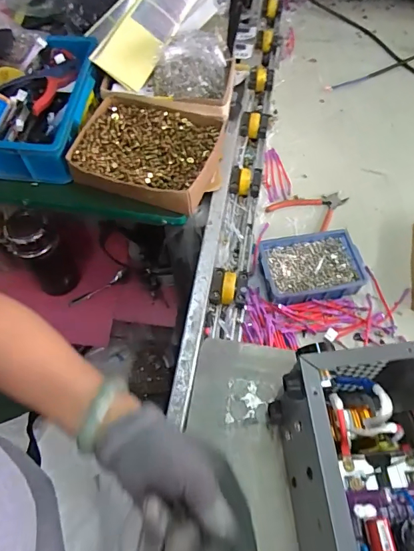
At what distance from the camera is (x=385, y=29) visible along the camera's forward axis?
39.73 inches

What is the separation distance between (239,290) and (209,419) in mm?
181

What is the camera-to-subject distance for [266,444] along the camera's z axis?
1.605 feet

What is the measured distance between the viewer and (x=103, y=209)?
0.648 metres

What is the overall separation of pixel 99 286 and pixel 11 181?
1.275 feet

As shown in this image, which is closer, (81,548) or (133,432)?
(133,432)

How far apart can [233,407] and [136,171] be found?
1.192ft

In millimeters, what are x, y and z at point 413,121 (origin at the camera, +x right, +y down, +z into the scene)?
(426, -318, 842)

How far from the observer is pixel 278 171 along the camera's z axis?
31.43 inches

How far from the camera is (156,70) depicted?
693 millimetres

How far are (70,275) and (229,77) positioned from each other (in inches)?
22.57

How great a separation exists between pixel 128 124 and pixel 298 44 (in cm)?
56.2

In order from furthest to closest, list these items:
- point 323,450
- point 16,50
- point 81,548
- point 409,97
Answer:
point 409,97, point 16,50, point 81,548, point 323,450

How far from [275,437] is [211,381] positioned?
0.094 meters

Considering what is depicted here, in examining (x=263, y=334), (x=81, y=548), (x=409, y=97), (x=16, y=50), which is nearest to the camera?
(x=81, y=548)

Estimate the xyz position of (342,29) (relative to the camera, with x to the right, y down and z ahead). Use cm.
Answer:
(33.8, -61.3, 99.9)

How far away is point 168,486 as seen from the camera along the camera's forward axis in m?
0.358

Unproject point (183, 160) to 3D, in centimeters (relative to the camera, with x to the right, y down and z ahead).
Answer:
(-3.7, -18.2, 64.9)

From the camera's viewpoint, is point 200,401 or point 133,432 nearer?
point 133,432

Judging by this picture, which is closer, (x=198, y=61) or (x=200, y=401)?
(x=200, y=401)

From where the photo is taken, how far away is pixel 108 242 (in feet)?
3.011

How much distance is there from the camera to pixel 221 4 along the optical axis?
2.479 ft

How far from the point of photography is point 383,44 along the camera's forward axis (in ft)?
3.235
